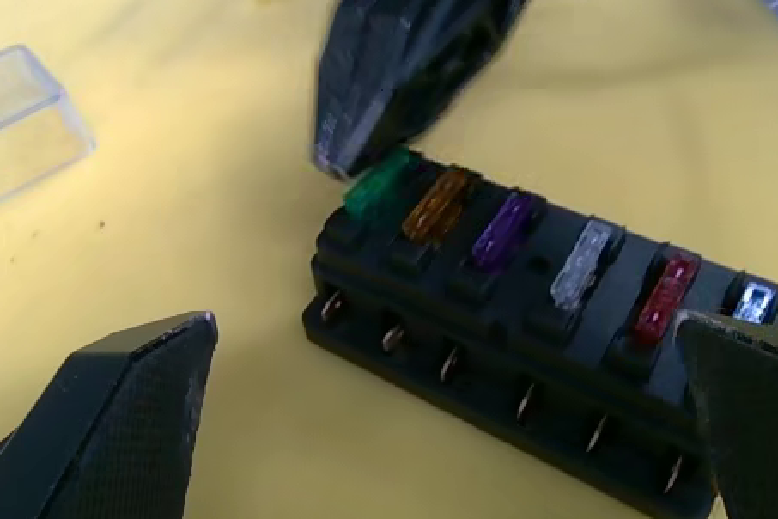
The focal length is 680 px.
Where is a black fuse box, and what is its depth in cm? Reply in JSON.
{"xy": [574, 392], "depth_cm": 12.8}
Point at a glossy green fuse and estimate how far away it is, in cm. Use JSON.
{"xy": [378, 183], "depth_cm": 14.9}
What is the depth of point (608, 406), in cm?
12.6
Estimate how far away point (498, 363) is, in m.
0.136
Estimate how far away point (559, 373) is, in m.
0.129
